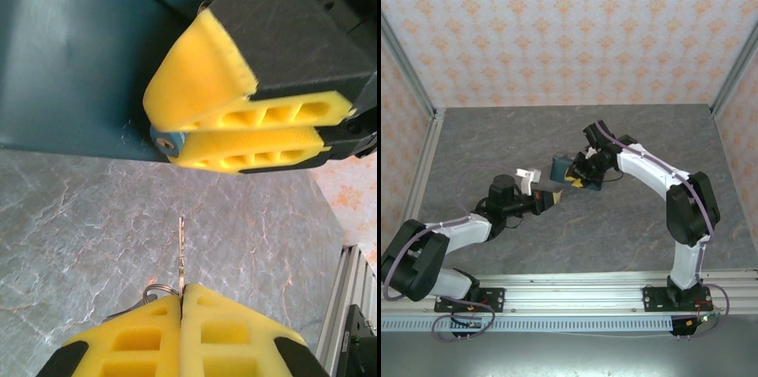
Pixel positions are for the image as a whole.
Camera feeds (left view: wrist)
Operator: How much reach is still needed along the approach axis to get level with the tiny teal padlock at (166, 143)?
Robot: 4.8 centimetres
